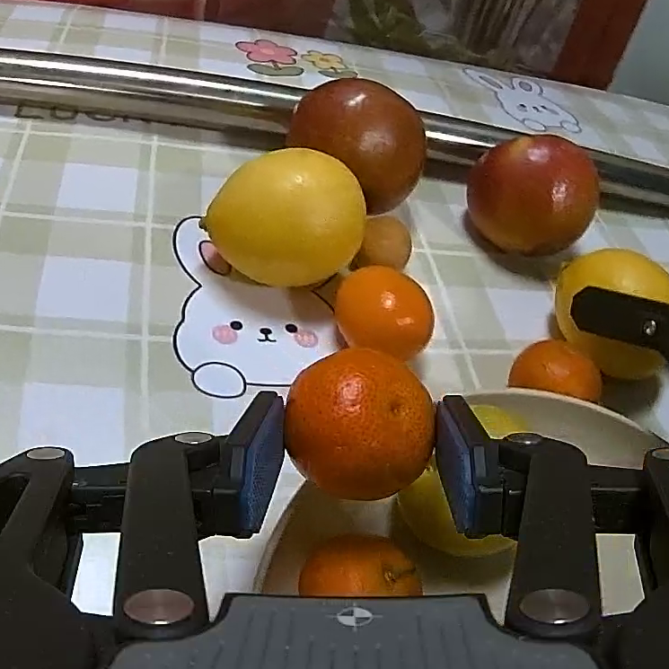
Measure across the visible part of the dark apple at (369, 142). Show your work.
Physical size ≈ 6.1 cm
Edges: (309, 92), (417, 182)
Apparent size = √((417 − 309)² + (182 − 92)²) = 141 px
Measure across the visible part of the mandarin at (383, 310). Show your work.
Physical size ≈ 3.7 cm
Edges: (335, 297), (434, 325)
Apparent size = √((434 − 335)² + (325 − 297)²) = 103 px
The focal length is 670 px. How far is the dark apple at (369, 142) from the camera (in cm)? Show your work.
Distance = focal length × physical size / apparent size = 670 × 6.1 / 141 = 29.0 cm
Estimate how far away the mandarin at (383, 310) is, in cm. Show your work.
Distance = focal length × physical size / apparent size = 670 × 3.7 / 103 = 24.1 cm
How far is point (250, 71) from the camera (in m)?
0.39
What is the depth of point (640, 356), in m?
0.24
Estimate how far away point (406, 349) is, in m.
0.23
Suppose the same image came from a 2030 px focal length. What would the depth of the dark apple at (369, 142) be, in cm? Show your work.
Distance = focal length × physical size / apparent size = 2030 × 6.1 / 141 = 87.8 cm
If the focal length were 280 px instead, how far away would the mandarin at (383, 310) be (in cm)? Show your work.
Distance = focal length × physical size / apparent size = 280 × 3.7 / 103 = 10.1 cm
